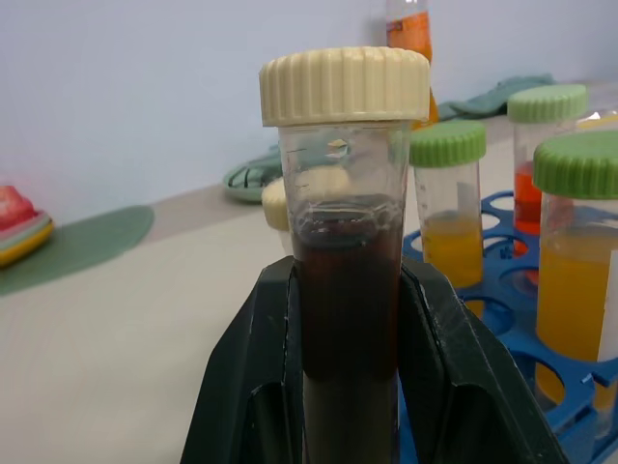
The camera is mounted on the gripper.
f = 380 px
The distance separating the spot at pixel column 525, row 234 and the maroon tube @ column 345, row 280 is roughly 18.0 centimetres.
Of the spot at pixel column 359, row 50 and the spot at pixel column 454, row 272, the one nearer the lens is the spot at pixel column 359, row 50.
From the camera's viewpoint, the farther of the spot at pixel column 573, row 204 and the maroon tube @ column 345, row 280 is the spot at pixel column 573, row 204.
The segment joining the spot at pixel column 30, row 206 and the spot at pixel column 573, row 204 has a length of 62.7 centimetres.
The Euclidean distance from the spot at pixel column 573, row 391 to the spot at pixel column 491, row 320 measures 4.5 centimetres.
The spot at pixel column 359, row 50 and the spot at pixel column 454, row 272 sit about 14.5 centimetres from each other.
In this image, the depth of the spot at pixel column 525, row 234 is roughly 21.4 centimetres.
